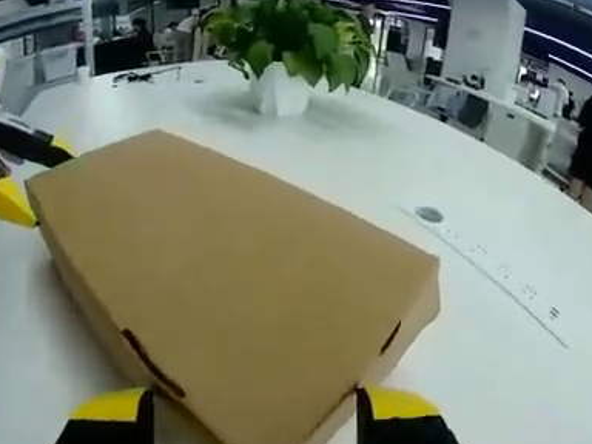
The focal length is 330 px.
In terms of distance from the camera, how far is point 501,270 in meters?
0.33

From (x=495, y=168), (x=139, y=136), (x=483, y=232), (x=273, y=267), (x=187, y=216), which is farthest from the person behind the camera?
(x=495, y=168)

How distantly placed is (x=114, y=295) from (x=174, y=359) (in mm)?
47

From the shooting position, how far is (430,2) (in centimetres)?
448.4

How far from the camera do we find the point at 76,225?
0.17 m

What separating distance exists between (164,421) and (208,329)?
0.10 m

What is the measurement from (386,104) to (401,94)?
83.02 inches

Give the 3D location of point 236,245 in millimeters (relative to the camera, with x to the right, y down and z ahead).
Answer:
(-30, 12, 165)

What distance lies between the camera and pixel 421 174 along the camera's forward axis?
0.53 metres

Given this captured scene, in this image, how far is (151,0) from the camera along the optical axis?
4.89 meters

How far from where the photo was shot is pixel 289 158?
51.0 cm

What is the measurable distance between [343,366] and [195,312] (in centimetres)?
6.3

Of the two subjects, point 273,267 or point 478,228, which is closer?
point 273,267

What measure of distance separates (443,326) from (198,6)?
709.2 centimetres

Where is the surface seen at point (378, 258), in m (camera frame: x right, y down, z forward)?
(0.044, 0.018, 0.167)

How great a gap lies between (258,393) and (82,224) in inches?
5.87

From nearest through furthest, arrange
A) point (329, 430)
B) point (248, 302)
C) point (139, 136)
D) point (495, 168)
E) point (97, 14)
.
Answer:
point (329, 430) < point (248, 302) < point (139, 136) < point (495, 168) < point (97, 14)

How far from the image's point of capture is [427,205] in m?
0.43

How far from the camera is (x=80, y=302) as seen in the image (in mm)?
157

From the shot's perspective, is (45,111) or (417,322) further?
(45,111)

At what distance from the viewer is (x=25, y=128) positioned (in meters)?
0.23

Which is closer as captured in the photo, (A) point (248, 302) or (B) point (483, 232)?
(A) point (248, 302)

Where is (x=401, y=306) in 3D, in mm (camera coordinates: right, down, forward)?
(50, 38, 142)
